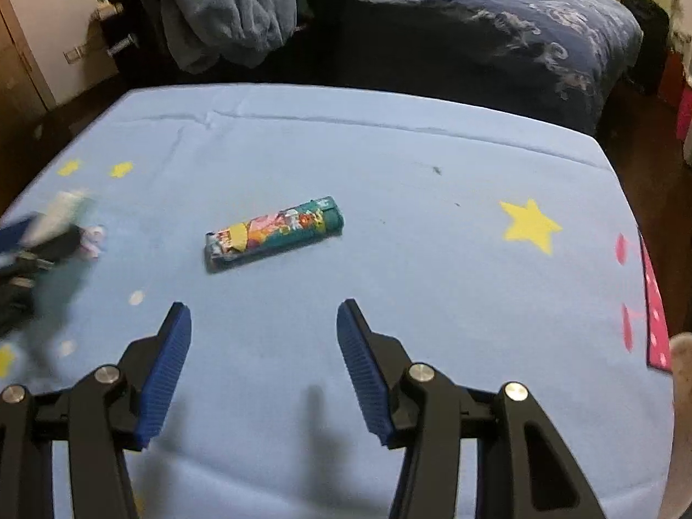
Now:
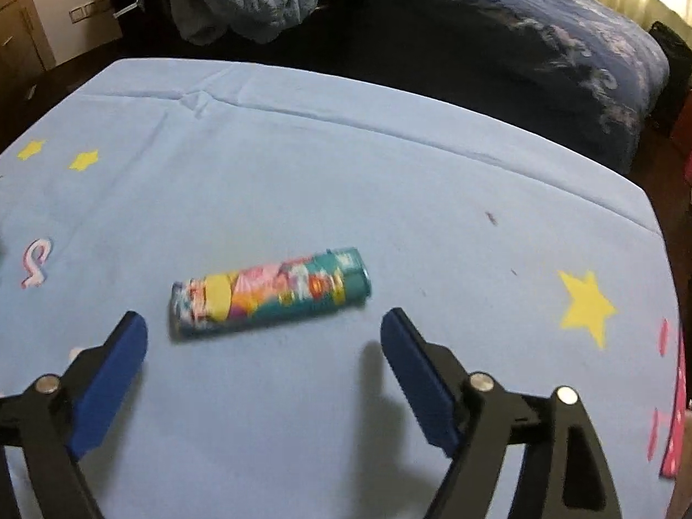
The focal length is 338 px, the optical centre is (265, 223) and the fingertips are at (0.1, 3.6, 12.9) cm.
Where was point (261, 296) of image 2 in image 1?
[268, 231]
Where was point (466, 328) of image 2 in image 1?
[418, 245]
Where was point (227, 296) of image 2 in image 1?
[244, 234]
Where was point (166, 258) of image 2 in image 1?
[198, 225]
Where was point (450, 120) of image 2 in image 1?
[405, 107]
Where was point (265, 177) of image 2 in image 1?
[264, 163]
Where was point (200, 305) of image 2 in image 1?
[226, 242]
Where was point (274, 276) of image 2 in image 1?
[275, 218]
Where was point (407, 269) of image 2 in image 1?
[369, 207]
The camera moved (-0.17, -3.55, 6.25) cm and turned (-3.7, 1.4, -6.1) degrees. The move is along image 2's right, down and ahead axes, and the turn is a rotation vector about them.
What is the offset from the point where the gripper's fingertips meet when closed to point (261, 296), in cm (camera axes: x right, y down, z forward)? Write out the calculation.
Match in image 1: (268, 231)
Lens distortion: small
Without the rotation = (268, 231) rotated by (3.7, -1.4, 6.1) degrees = (260, 209)
Shift in y = 209 - 296 = -87 px
Pixels from centre = 209 - 223 = -14 px
Depth = (focal length · move down - pixels from centre · move ahead) / shift = (338 · (-3.55) - (-14) · 6.25) / (-87) = (-1199.9 - (-87.5)) / (-87) = -1112.4 / (-87) = 12.8 cm
Right of the camera = (x - centre x) · depth / focal length = (261 - 265) · 12.8 / 338 = -0.2 cm
Down from the camera = (y - centre y) · depth / focal length = (296 - 223) · 12.8 / 338 = 2.8 cm
Offset = (right, down, depth) - fingertips = (-0.2, 2.8, 12.8) - (0.1, 3.6, 12.9) = (-0.3, -0.8, -0.1) cm
Between the fingers? yes
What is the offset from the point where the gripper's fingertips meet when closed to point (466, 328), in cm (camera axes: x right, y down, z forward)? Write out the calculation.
Match in image 1: (418, 245)
Lens distortion: too large to triangulate
Depth by eye ≈ 11.8 cm
Right of the camera ≈ 8.4 cm
Down from the camera ≈ 4.4 cm
Offset = (right, down, depth) - fingertips = (8.4, 4.4, 11.8) - (0.1, 3.6, 12.9) = (8.3, 0.8, -1.1) cm
Between the fingers? no
